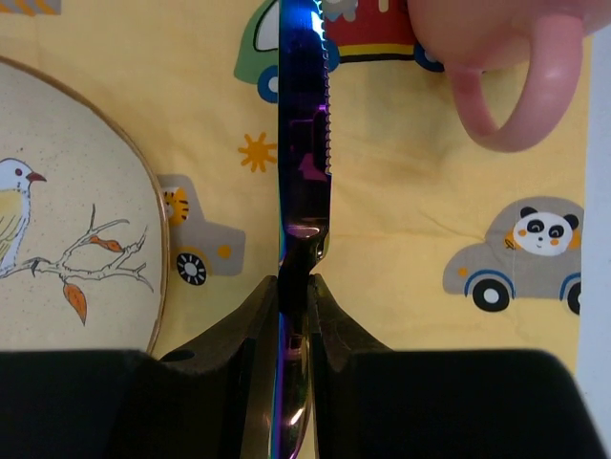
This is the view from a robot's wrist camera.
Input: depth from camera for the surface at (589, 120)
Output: 18.5 cm
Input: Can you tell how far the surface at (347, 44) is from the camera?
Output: 18.3 cm
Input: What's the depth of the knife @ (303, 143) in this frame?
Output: 13.1 cm
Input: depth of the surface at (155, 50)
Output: 18.5 cm
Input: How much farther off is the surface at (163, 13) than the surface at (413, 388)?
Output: 15.2 cm
